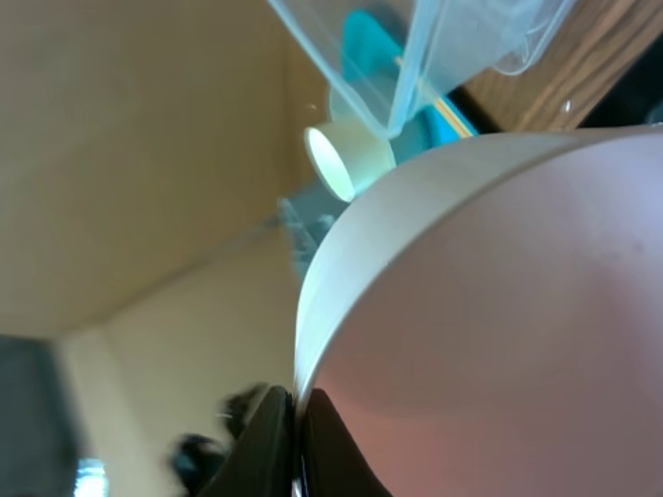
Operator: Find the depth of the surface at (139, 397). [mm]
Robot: Estimated at 999 millimeters.
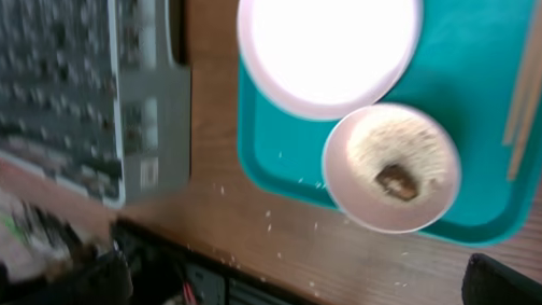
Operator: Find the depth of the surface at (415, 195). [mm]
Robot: Estimated at 326 millimeters.
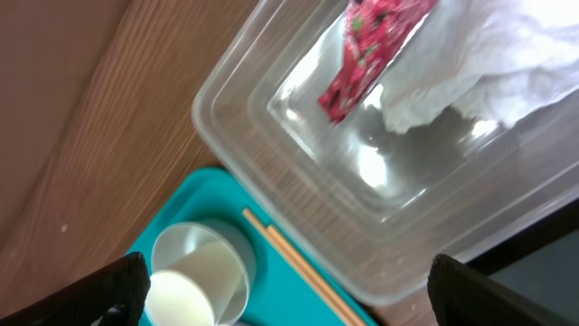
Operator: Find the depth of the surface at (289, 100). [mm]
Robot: Estimated at 277 millimeters.
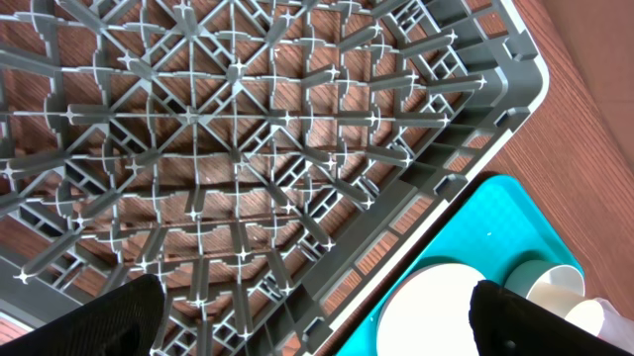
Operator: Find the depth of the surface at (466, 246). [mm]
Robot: Estimated at 448 millimeters.
